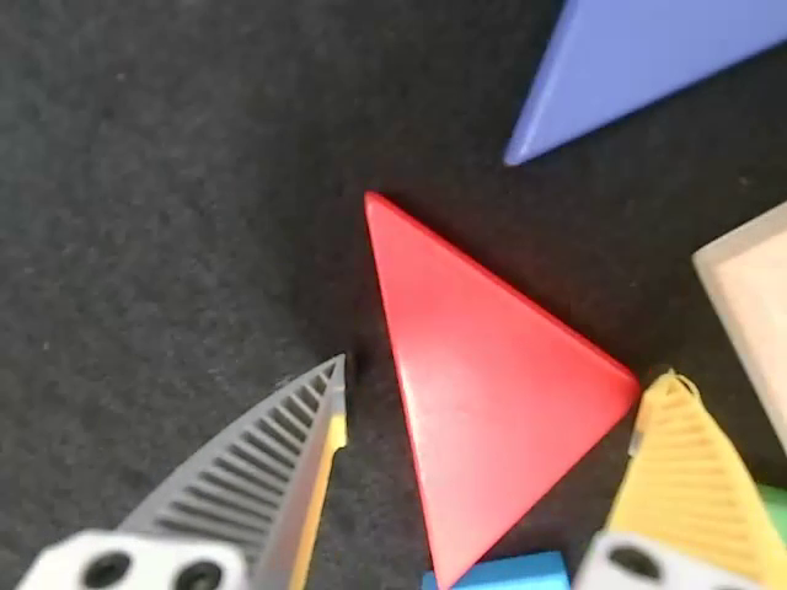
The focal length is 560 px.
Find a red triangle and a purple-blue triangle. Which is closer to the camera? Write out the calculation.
Red triangle: pixel (509, 396), depth: about 11.3 cm
Purple-blue triangle: pixel (619, 54), depth: about 8.7 cm
Comparison: 8.7 < 11.3
Closer: purple-blue triangle
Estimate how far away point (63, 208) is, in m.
0.108
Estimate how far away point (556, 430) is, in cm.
11.5
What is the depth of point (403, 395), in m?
0.112
